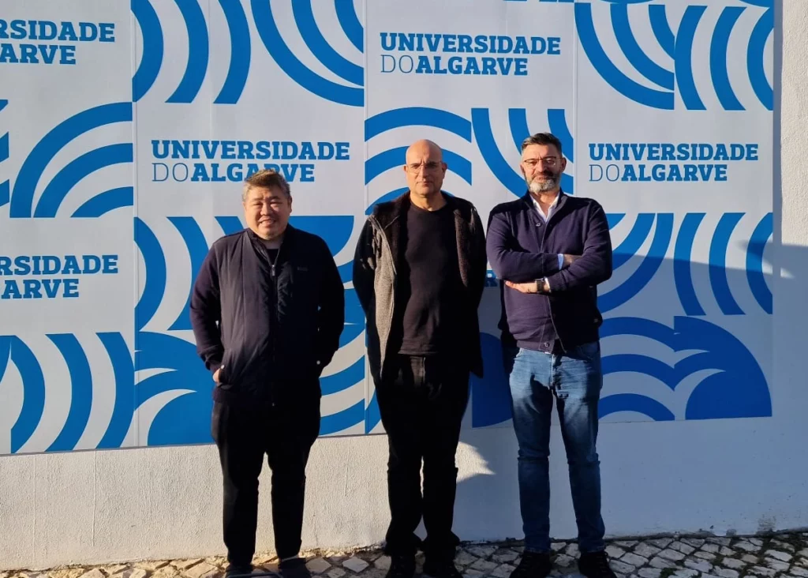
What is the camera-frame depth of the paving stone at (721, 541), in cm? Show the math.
Opposite edges: (706, 540), (732, 541)
Physical size across the view ≈ 15.0 cm
Size in pixels = √((732 - 706)² + (541 - 540)²) = 26 px
Focal length ≈ 660 px
Depth = focal length · physical size / size in pixels = 660 · 15.0 / 26 = 380.8 cm
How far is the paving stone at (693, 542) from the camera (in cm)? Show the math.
Opposite edges: (680, 540), (702, 543)
Physical size across the view ≈ 13.1 cm
Size in pixels = √((702 - 680)² + (543 - 540)²) = 22 px
Depth = focal length · physical size / size in pixels = 660 · 13.1 / 22 = 393.0 cm
